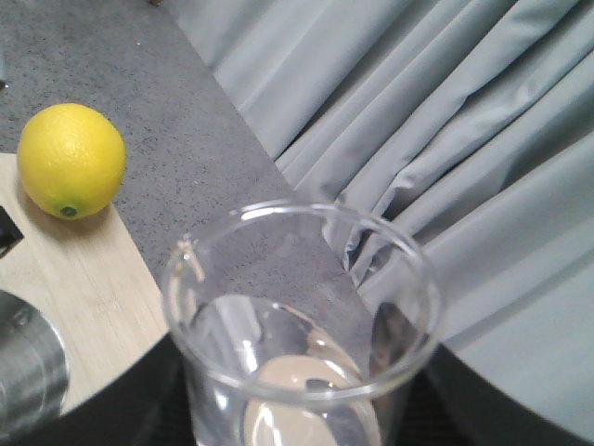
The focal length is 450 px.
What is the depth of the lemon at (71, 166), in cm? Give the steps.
True size ≈ 7.6 cm
Edges: (71, 103), (71, 218)
Size in the image = 218 - 103 = 115 px
Distance = focal length * true size / size in the image = 450 * 7.6 / 115 = 29.7 cm
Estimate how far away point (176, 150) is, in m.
0.51
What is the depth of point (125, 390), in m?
0.08
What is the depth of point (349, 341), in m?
0.10
